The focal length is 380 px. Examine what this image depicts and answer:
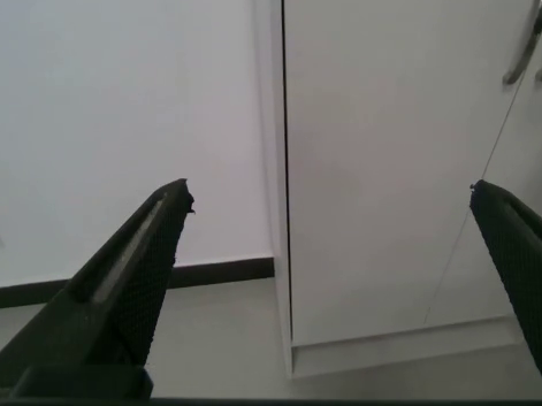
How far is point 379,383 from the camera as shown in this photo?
1.936ft

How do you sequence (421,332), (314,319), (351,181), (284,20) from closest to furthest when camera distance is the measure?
(284,20)
(351,181)
(314,319)
(421,332)

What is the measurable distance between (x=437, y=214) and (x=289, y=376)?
0.369 m

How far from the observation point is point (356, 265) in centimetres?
41.7

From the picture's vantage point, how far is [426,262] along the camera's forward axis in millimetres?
436

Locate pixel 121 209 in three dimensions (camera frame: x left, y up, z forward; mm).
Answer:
(231, -11, 602)

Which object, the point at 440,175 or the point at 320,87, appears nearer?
the point at 320,87

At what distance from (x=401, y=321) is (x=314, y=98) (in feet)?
1.258

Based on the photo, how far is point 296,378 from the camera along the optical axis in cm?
60.2

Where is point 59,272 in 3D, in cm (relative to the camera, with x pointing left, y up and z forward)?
(36.1, -11.9, 67.0)

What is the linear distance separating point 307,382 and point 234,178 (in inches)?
13.68

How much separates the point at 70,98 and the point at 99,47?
79 millimetres

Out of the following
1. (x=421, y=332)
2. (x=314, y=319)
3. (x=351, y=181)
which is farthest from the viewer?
(x=421, y=332)

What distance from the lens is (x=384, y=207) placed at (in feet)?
1.188

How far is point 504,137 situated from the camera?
32.3 centimetres

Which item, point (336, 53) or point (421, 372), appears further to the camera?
point (421, 372)

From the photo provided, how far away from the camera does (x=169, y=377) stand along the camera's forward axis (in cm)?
61.5

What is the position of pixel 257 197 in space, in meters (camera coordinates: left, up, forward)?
(0.021, 0.009, 0.612)

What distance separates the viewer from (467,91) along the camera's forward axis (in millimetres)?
291

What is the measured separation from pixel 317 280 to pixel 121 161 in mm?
330

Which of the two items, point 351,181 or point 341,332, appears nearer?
point 351,181

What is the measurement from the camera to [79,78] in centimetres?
48.2

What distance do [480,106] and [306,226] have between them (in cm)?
18.6
